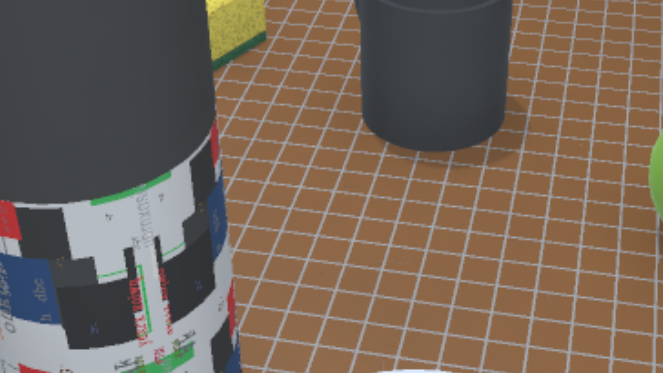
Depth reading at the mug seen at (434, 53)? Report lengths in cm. Maybe 58.6 centimeters.
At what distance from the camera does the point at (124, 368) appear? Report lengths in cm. Somewhere near 38.6 centimeters.
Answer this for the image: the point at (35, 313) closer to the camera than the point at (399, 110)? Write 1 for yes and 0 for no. 1
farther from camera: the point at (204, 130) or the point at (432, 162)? The point at (432, 162).
